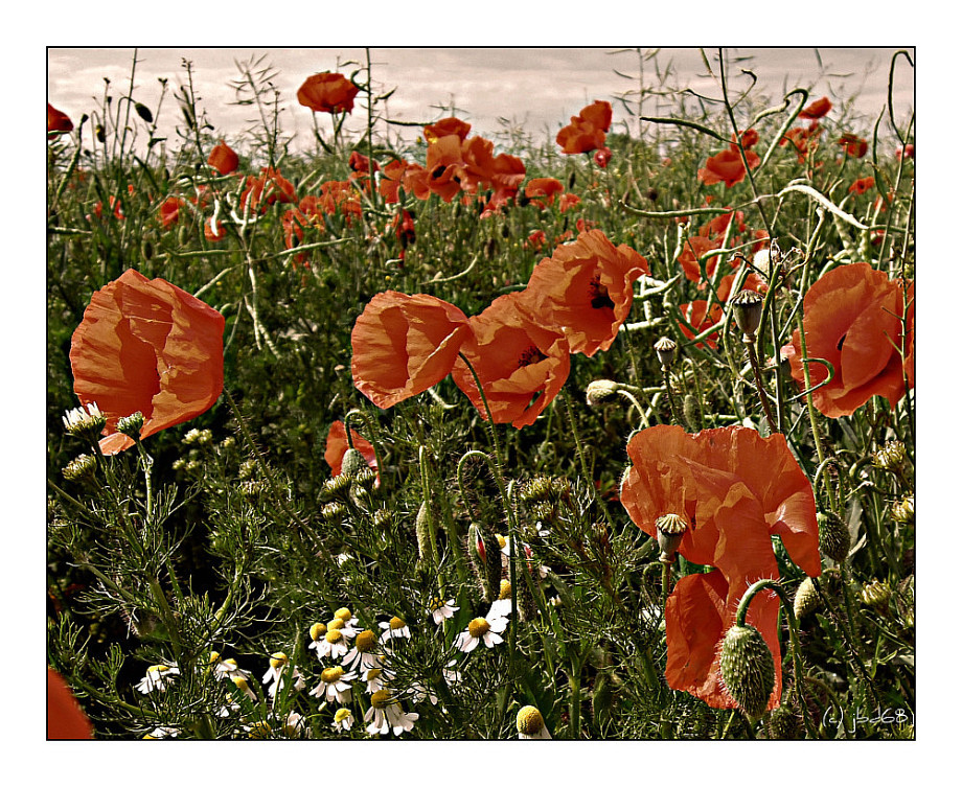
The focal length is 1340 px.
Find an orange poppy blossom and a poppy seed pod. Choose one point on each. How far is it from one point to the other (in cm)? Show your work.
Orange poppy blossom: pixel (720, 536), depth ≈ 32.8 cm
Poppy seed pod: pixel (748, 669), depth ≈ 31.3 cm
Gap in the image plane ≈ 3.0 cm
Depth gap = 32.8 - 31.3 = 1.5 cm
Total distance = √(gap in the image plane² + depth gap²) = √(3.0² + 1.5²) = 3.4 cm
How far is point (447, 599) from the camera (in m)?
0.403
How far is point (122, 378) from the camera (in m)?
0.386
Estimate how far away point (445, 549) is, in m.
0.411
